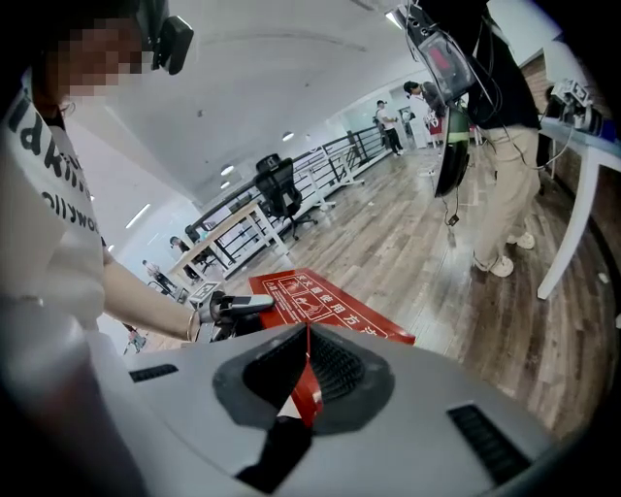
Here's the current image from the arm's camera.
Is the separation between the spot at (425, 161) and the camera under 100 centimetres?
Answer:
nope
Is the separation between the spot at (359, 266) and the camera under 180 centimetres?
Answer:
yep
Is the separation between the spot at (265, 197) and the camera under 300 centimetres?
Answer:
yep
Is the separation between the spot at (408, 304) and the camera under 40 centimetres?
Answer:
nope
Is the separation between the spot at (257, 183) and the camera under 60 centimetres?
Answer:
nope
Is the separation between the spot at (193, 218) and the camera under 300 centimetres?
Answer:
nope
